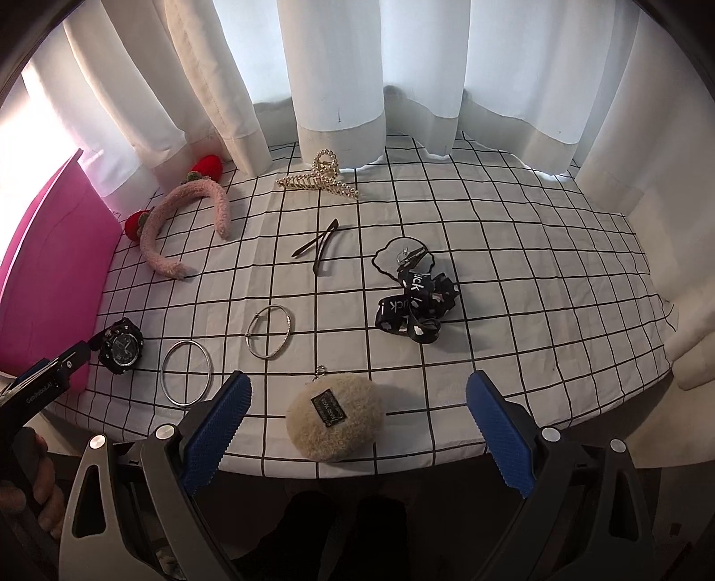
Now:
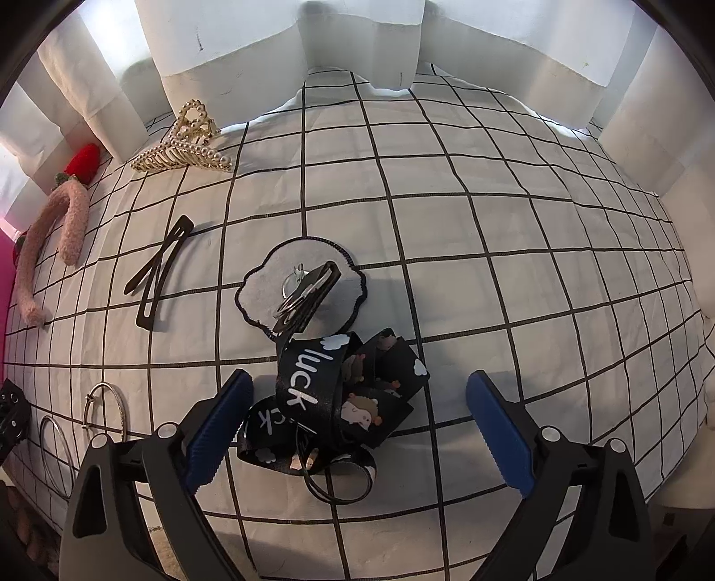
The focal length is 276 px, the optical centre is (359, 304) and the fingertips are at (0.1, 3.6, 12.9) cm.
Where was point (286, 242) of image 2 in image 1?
[396, 238]
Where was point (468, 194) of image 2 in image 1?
[480, 221]
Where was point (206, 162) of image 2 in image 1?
[340, 191]
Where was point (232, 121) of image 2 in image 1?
[347, 166]
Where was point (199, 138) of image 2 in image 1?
[330, 174]
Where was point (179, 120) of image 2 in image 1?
[317, 160]
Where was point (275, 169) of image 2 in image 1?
[382, 201]
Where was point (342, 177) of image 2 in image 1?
[419, 209]
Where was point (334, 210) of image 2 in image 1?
[417, 226]
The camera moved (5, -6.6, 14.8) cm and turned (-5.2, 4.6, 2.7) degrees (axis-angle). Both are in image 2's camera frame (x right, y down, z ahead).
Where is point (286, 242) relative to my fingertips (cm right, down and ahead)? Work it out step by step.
Same point in image 1: (396, 238)
Lens distortion: too large to triangulate
Depth by eye ≈ 13.7 cm
Right of the camera ≈ -3.8 cm
Down from the camera ≈ -3.2 cm
From the fingertips = (right, down, depth) - fingertips = (-3.8, -3.2, 13.7) - (0.1, 3.6, 12.9) = (-3.9, -6.8, 0.8) cm
Would the fingertips close on that exact spot? no
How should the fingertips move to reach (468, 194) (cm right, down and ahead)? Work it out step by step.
Same point in image 1: (480, 221)
Lens distortion: too large to triangulate
Depth by eye ≈ 14.7 cm
Right of the camera ≈ 6.6 cm
Down from the camera ≈ -6.6 cm
From the fingertips = (right, down, depth) - fingertips = (6.6, -6.6, 14.7) - (0.1, 3.6, 12.9) = (6.5, -10.2, 1.8) cm
Would the fingertips close on that exact spot? no
